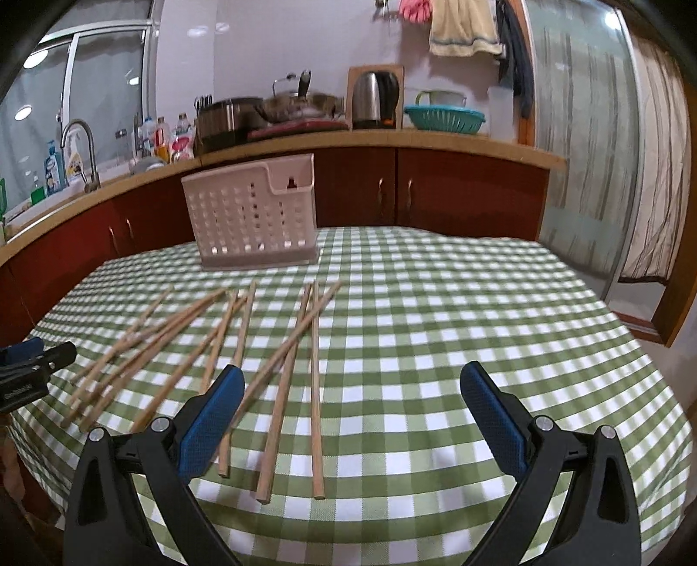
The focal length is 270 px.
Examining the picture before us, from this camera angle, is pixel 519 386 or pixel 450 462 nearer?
pixel 450 462

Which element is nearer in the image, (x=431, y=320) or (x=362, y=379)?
(x=362, y=379)

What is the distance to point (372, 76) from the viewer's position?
646mm

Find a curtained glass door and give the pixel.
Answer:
(610, 153)

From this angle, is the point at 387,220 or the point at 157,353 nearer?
the point at 157,353

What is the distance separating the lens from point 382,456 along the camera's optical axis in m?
0.140

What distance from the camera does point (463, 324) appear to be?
24.7 cm

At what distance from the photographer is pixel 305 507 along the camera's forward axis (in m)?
0.114

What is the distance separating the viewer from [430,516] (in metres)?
0.104

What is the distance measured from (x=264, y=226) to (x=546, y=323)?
1.192 ft

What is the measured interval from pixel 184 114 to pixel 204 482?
4.836 feet

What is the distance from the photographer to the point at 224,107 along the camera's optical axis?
2.602 ft

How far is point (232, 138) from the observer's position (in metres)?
0.874

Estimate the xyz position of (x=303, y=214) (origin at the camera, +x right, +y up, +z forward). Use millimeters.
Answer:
(-61, 102, 334)

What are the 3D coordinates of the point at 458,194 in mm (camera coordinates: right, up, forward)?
(255, 233, 566)

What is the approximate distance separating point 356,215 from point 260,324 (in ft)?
1.688

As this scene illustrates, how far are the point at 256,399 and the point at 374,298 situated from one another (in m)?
0.165

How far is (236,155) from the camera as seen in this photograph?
729 millimetres
